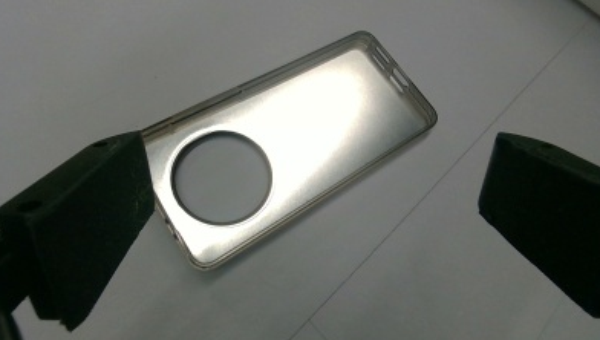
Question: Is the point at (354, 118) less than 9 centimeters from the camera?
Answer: no

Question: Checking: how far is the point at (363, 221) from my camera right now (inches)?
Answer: roughly 7.3 inches

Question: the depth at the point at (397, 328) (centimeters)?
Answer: roughly 16.9 centimeters

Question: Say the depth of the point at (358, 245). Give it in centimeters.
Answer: roughly 18.0 centimeters

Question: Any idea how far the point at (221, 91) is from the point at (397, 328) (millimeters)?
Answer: roughly 163 millimeters

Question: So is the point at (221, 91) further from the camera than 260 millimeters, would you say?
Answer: no

